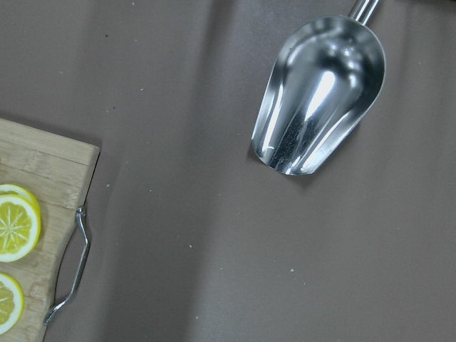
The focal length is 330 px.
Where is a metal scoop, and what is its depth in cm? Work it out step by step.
Location: (326, 78)
Endpoints: (275, 64), (372, 103)
Span in pixels = sqrt((372 - 275)^2 + (103 - 64)^2) = 105 px
Actual span ≈ 9.4 cm
Distance from the camera = focal length * actual span / span in pixels = 330 * 9.4 / 105 = 29.5 cm
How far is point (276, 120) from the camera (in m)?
0.31
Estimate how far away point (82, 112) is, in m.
0.34
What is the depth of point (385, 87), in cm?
33.5
